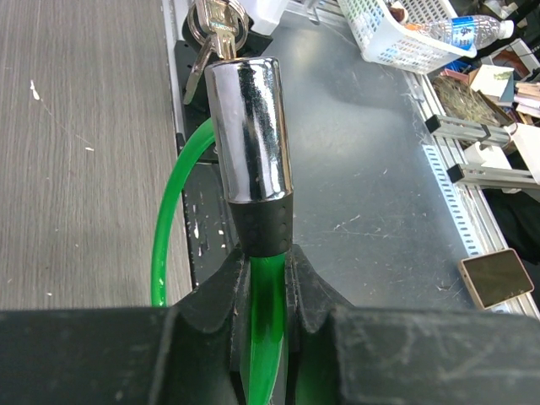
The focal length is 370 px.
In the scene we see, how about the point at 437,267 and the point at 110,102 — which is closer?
the point at 110,102

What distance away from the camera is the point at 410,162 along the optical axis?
0.647 meters

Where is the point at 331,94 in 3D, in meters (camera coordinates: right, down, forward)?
(0.107, -0.187, 0.635)

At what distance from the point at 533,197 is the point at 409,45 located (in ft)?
1.699

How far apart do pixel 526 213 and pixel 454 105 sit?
1.478 feet

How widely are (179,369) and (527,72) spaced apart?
158.62 inches

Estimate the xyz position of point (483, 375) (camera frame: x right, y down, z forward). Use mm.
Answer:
(18, 15, 30)

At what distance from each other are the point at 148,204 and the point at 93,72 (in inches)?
7.30

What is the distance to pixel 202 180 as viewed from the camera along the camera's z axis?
1.452 ft

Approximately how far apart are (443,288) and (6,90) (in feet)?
2.011

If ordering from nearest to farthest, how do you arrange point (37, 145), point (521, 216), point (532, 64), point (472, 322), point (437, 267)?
point (472, 322), point (37, 145), point (437, 267), point (521, 216), point (532, 64)

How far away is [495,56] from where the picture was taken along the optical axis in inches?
121.33

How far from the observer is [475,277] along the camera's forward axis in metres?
0.564

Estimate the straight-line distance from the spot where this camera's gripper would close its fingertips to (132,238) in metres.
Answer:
0.266

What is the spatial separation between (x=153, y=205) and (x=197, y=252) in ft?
0.233

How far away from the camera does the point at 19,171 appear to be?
0.355 meters

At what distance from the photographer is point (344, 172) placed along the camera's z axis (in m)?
0.558

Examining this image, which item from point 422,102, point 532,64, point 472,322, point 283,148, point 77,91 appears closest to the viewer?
point 472,322

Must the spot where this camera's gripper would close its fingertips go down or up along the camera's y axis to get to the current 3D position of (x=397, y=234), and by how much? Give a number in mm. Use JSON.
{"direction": "down", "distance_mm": 29}

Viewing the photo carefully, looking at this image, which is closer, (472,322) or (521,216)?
(472,322)

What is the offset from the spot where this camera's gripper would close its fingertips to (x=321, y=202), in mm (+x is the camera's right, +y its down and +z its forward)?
(75, -19, 360)

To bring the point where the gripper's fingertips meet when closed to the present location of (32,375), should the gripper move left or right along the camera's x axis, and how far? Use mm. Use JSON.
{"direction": "left", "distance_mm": 18}

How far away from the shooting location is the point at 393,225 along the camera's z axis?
553 millimetres

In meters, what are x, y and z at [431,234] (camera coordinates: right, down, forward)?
(0.261, 0.051, 0.586)

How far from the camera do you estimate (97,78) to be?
0.443 m

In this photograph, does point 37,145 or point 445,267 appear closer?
point 37,145

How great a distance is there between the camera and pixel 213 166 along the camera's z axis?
0.458 metres
